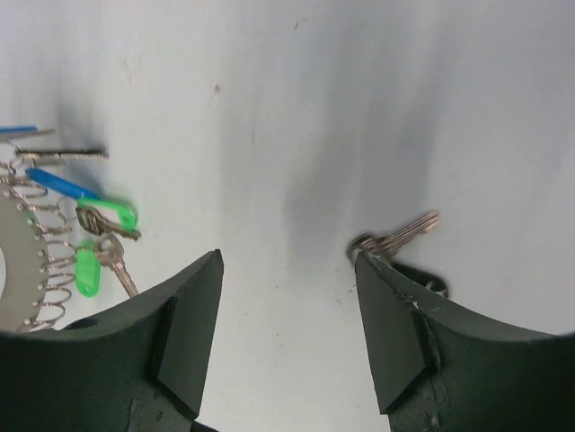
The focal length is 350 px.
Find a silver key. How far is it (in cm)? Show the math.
Location: (386, 247)
Endpoints: (348, 256), (431, 229)
Apparent size = sqrt((431 - 348)^2 + (256 - 229)^2) = 87 px
Real size: about 4.7 cm
Depth = focal length * real size / apparent size = 350 * 4.7 / 87 = 18.9 cm
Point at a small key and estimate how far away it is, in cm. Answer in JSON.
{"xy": [109, 249], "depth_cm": 25.8}
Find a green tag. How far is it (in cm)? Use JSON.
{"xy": [88, 267], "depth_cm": 26.5}
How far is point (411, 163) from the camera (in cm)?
17.9
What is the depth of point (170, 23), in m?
0.208
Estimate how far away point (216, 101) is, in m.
0.208
